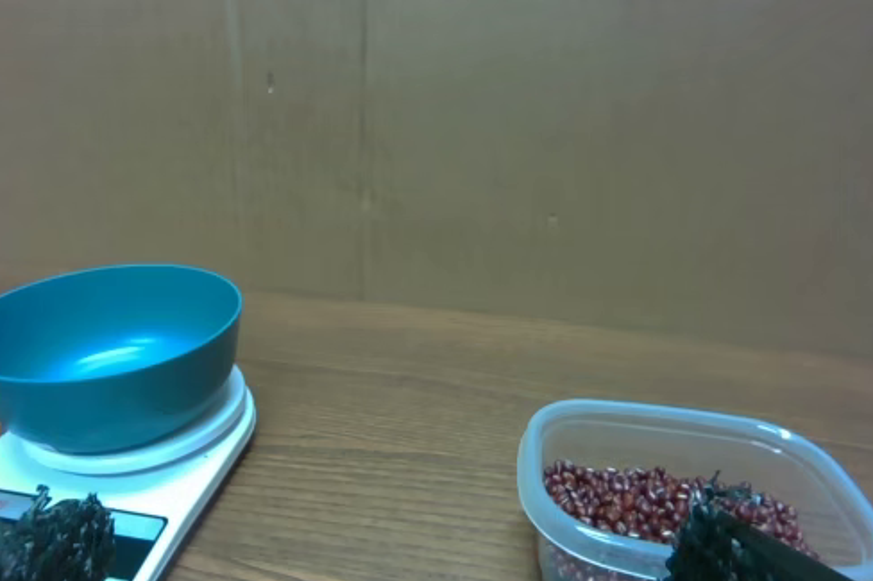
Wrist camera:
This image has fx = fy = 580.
<question>Does dragging the bowl at (93, 354) leftward take it away from the middle of the image? Format: JSON</question>
<answer>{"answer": "yes"}</answer>
<question>If the bowl at (93, 354) were pushed directly away from the centre of the photo, which way would it move in the image, right or left? Format: JSON</question>
<answer>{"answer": "left"}</answer>
